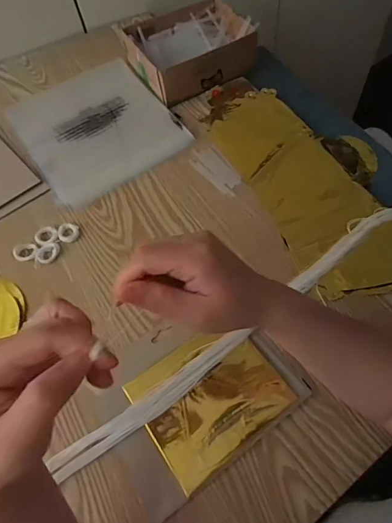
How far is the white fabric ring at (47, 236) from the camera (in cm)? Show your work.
Edge pixels: (34, 239), (57, 232)
Real span ≈ 3.1 cm
Span in the image = √((57 − 34)² + (239 − 232)²) = 24 px
Focal length ≈ 390 px
Depth = focal length × real span / span in the image = 390 × 3.1 / 24 = 50.4 cm
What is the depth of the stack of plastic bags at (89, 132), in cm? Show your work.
Edge pixels: (37, 166), (157, 98)
Real span ≈ 21.3 cm
Span in the image = √((157 − 37)² + (166 − 98)²) = 138 px
Depth = focal length × real span / span in the image = 390 × 21.3 / 138 = 60.2 cm
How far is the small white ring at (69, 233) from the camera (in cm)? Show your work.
Edge pixels: (57, 233), (80, 233)
Real span ≈ 3.0 cm
Span in the image = 80 − 57 = 23 px
Depth = focal length × real span / span in the image = 390 × 3.0 / 23 = 50.9 cm
